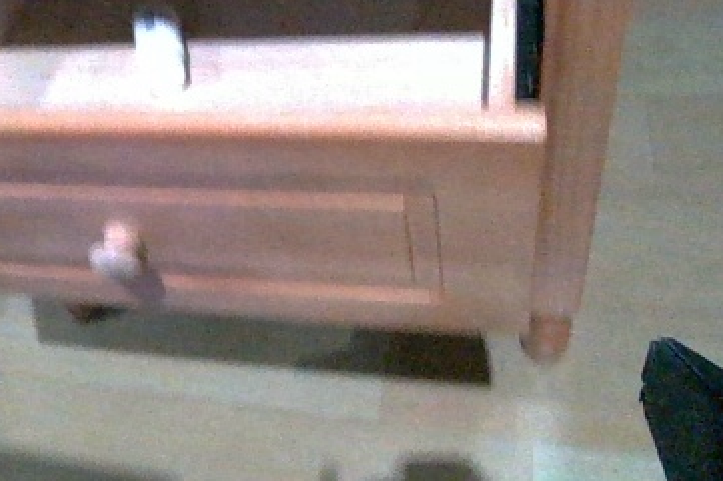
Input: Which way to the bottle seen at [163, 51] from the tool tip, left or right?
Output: left
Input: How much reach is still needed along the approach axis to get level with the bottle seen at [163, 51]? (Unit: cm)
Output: 37.1 centimeters
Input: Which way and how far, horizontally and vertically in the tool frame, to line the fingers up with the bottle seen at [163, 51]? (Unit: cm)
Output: left: 6.0 centimeters / down: 9.5 centimeters
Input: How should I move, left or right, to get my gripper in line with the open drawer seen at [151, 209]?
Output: left
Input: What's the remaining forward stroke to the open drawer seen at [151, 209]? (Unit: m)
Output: 0.244 meters
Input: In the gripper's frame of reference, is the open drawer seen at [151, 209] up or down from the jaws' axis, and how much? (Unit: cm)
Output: down: 12.6 centimeters
